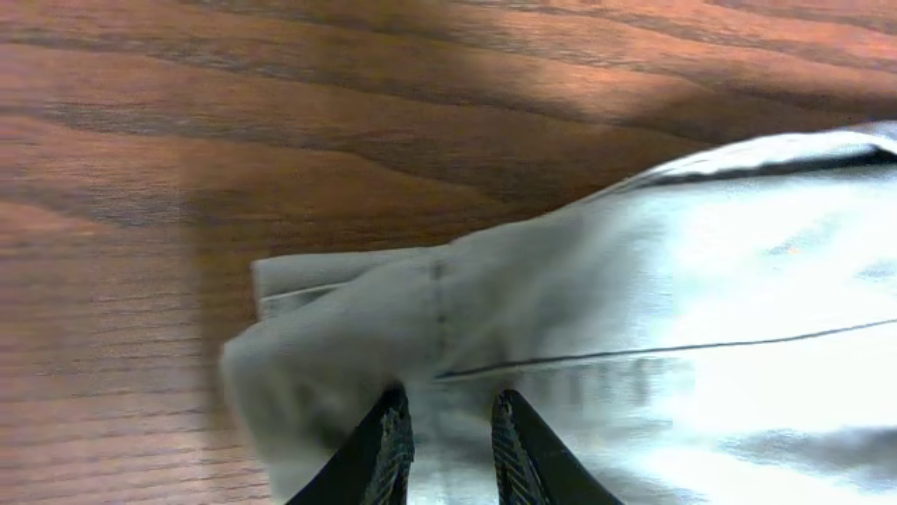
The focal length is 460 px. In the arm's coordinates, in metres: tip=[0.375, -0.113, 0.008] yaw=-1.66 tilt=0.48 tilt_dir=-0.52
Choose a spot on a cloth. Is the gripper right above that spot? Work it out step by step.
Cloth: at (677, 307)
Where the gripper would land: (437, 396)
Gap right in the picture ≈ 0.062 m
Gap up in the picture ≈ 0.020 m
Picture right, in the arm's axes = (cos(yaw), sin(yaw)) = (cos(-1.66), sin(-1.66)) = (-0.089, -0.996)
Picture up, in the arm's axes = (-sin(yaw), cos(yaw)) = (0.996, -0.089)
Move = gap right × picture right + gap up × picture up = 0.062 × (-0.089, -0.996) + 0.020 × (0.996, -0.089) = (0.014, -0.064) m
Target = tip + move = (0.375, -0.113) + (0.014, -0.064) = (0.389, -0.177) m
Length of the move = √(0.014² + (-0.064)²) = 0.066 m
Lined up (within 0.02 m)? 0.066 ≥ 0.02, so no
